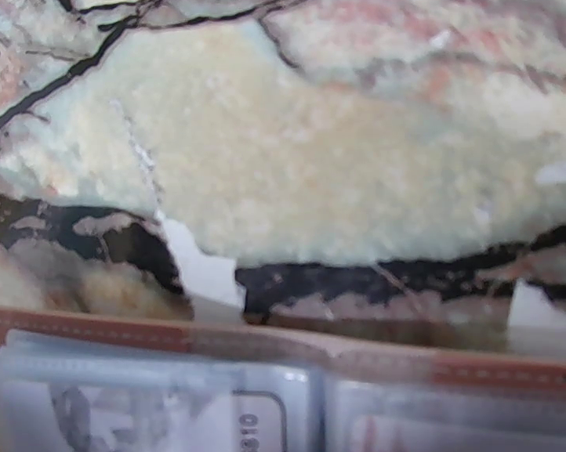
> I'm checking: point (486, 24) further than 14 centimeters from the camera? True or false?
False.
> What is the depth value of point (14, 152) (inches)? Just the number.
4.8
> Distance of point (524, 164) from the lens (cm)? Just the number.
7.6
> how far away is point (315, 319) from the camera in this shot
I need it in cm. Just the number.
9.2
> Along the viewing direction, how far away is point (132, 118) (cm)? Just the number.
10.6
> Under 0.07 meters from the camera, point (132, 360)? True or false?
False.
